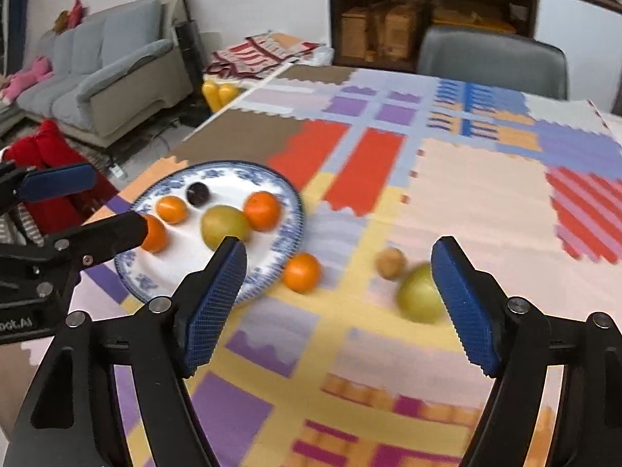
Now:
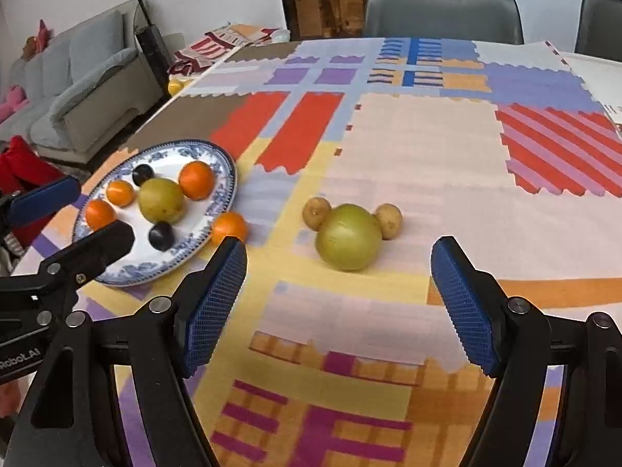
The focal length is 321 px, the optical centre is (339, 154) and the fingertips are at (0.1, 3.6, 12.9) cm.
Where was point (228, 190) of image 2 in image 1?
[297, 227]
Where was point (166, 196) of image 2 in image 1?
[234, 226]
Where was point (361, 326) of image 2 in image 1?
[429, 373]
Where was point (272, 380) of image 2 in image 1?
[343, 420]
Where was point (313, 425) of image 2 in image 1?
[380, 461]
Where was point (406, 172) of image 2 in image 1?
[468, 228]
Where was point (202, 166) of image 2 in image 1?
[270, 198]
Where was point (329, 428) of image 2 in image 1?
[395, 464]
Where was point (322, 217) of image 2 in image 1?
[397, 269]
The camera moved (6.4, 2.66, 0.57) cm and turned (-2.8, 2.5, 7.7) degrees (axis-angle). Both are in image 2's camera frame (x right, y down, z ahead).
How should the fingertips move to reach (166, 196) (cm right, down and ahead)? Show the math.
In image 1: (234, 226)
Lens distortion: too large to triangulate
Estimated depth ≈ 26.5 cm
Right of the camera ≈ -16.1 cm
Down from the camera ≈ 3.9 cm
From the fingertips = (right, down, depth) − fingertips = (-16.1, 3.9, 26.5) − (0.1, 3.6, 12.9) = (-16.2, 0.3, 13.6) cm
Between the fingers? no
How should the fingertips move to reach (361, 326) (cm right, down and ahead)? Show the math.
In image 1: (429, 373)
Lens distortion: too large to triangulate
Estimated depth ≈ 19.6 cm
Right of the camera ≈ 1.5 cm
Down from the camera ≈ 11.8 cm
From the fingertips = (right, down, depth) − fingertips = (1.5, 11.8, 19.6) − (0.1, 3.6, 12.9) = (1.4, 8.2, 6.7) cm
Between the fingers? no
